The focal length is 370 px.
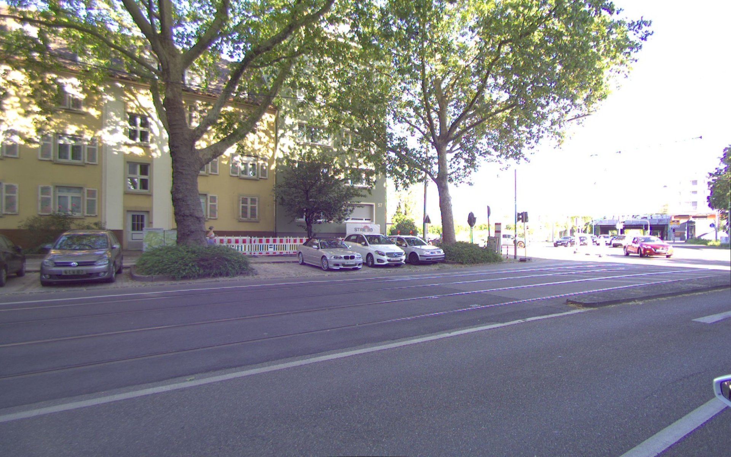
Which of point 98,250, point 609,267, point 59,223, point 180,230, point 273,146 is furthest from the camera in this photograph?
point 273,146

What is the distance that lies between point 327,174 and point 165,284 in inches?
826

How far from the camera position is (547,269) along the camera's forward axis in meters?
14.9

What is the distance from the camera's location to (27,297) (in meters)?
8.06

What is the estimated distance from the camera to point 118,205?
74.2 feet

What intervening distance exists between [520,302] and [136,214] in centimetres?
2363

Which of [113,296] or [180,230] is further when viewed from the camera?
[180,230]

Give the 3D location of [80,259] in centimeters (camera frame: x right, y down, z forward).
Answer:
(-834, 79, 1086)

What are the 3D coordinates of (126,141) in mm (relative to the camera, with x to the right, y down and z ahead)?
(-14748, -5249, 22844)

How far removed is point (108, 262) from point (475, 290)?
10.9 m

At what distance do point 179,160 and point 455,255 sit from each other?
1365cm

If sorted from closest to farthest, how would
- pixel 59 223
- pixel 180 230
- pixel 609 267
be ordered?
pixel 180 230 → pixel 609 267 → pixel 59 223

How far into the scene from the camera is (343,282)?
10525 millimetres

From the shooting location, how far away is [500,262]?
1906cm

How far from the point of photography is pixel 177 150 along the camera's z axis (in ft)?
45.7

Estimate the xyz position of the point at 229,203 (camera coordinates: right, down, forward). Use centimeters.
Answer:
(-974, -185, 2630)

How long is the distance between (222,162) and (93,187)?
7573mm

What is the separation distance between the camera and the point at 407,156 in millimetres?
19319

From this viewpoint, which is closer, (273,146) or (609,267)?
(609,267)

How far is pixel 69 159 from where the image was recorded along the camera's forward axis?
21424 millimetres

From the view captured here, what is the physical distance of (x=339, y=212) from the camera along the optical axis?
26.8 meters

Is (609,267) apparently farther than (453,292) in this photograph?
Yes

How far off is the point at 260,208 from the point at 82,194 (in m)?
10.4
